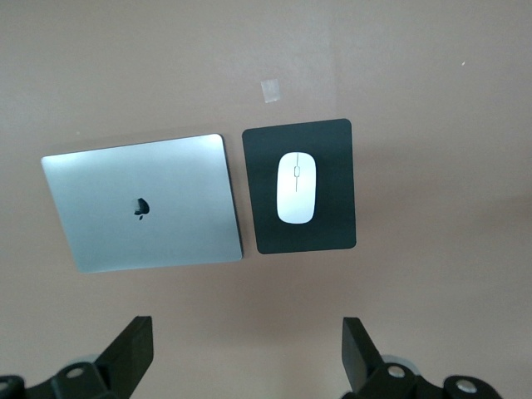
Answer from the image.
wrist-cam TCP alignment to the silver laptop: 7.1 inches left, 1.2 inches up
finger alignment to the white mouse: 2.0 inches right, 3.1 inches up
